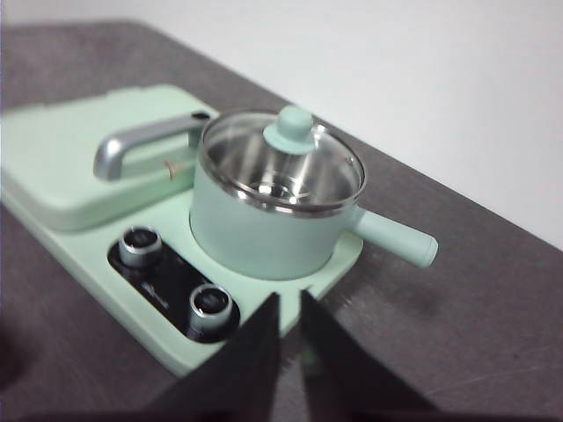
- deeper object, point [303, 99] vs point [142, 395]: Point [303, 99].
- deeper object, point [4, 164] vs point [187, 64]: Point [187, 64].
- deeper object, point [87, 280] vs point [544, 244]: Point [544, 244].
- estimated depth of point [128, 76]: 0.733 metres.
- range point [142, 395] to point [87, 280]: 0.102 metres.
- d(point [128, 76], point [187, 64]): 0.158 metres.
